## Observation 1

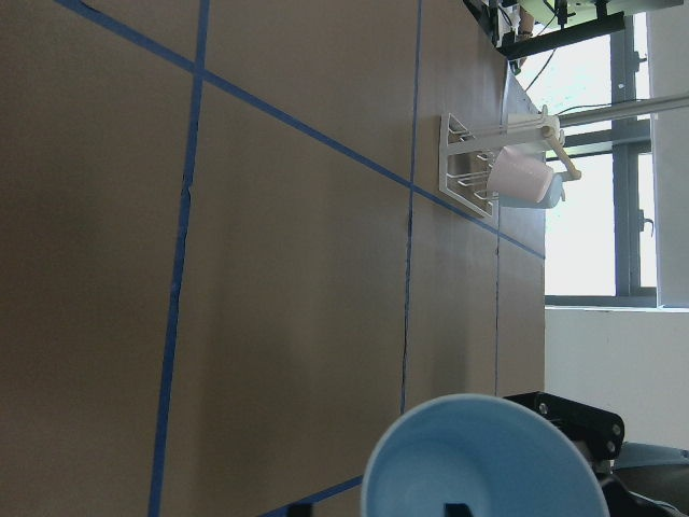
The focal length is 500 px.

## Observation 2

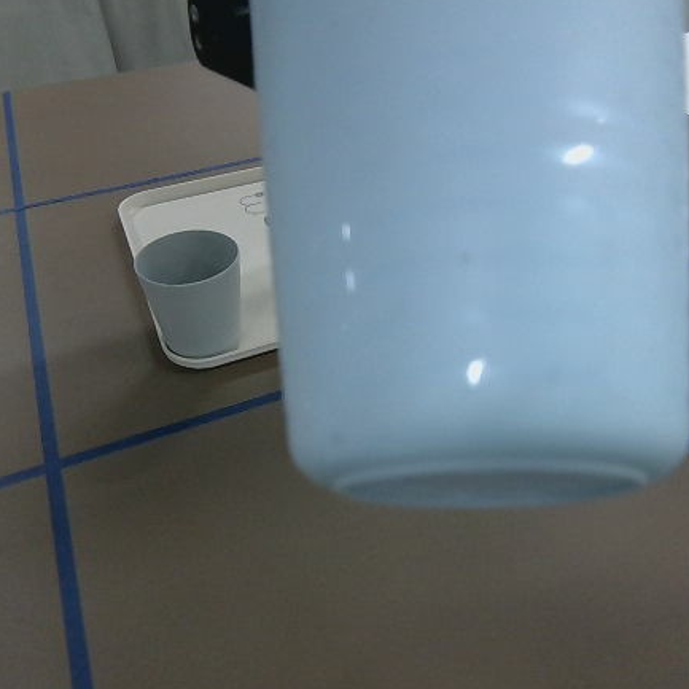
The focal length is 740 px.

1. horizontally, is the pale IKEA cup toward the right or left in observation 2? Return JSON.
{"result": "left"}
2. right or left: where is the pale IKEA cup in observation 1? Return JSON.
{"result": "right"}
